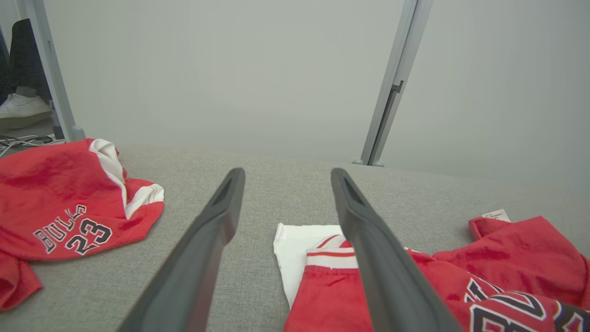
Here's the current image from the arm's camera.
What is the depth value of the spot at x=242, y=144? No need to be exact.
74 cm
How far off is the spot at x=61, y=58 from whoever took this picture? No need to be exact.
63 cm
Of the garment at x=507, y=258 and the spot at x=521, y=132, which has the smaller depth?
the garment at x=507, y=258
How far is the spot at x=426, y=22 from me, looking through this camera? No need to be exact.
56 cm
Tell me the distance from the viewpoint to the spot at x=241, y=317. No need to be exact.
18 cm
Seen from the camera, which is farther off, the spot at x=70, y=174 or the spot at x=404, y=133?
the spot at x=404, y=133
